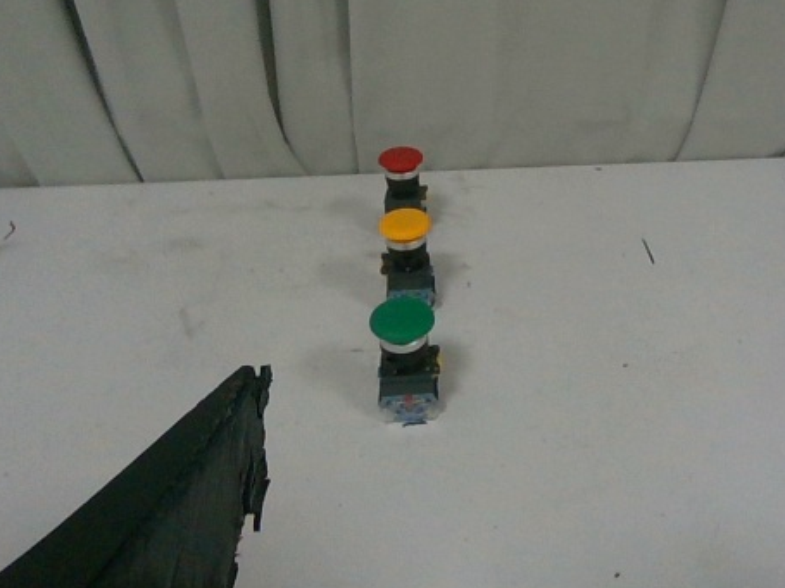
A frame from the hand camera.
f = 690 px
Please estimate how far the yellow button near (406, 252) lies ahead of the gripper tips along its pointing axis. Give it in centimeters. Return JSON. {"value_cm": 33.9}
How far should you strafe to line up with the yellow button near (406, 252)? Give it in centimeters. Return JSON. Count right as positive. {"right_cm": -5.0}
